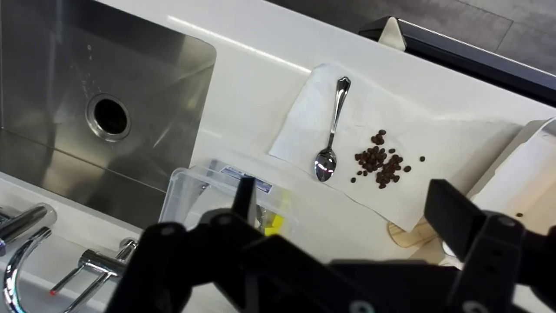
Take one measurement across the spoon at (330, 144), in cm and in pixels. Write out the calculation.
True size ≈ 17.0 cm
Endpoints: (320, 180), (349, 79)
Size in the image = √((349 - 320)² + (180 - 79)²) = 105 px
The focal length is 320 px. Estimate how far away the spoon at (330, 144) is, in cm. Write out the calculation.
Distance = focal length · true size / size in the image = 320 · 17.0 / 105 = 51.8 cm
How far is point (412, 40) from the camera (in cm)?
49.5
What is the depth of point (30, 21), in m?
0.719
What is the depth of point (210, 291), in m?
0.631
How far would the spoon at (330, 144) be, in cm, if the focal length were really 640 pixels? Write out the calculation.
Distance = focal length · true size / size in the image = 640 · 17.0 / 105 = 103.6 cm
